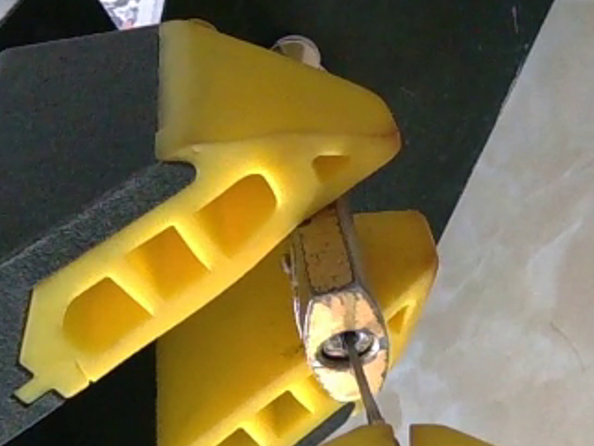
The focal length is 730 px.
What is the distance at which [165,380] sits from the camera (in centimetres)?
13.4

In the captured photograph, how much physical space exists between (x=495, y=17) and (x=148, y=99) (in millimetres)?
103

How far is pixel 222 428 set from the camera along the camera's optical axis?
0.410 feet

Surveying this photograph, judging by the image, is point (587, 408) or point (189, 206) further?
point (587, 408)

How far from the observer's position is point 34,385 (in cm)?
10.3

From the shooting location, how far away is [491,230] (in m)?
0.178

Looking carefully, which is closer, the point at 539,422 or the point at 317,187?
the point at 317,187

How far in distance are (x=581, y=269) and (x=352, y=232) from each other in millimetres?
59

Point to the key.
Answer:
[374, 417]

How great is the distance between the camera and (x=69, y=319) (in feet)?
0.335

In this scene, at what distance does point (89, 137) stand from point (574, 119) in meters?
0.100

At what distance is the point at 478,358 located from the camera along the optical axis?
175 millimetres

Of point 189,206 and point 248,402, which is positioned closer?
point 189,206

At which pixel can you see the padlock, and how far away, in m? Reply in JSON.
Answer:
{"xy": [339, 295], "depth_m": 0.101}

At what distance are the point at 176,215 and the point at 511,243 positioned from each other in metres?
0.096

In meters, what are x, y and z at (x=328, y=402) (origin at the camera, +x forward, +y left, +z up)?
(0.133, -0.006, -0.032)

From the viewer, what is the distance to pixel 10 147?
109mm

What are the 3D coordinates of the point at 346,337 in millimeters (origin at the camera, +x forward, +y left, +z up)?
(107, -8, -17)

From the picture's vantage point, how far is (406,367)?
8.39 inches
